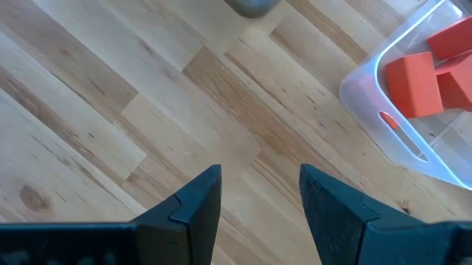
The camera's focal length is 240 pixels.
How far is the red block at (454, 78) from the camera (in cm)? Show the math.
True size ~ 5.0 cm
Edge pixels: (454, 59), (454, 107)
Size in the image = 107 - 59 = 48 px
Distance from the camera = focal length * true size / size in the image = 240 * 5.0 / 48 = 25.0 cm
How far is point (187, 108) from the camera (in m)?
0.26
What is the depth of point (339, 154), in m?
0.26
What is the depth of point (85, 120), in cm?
24.9
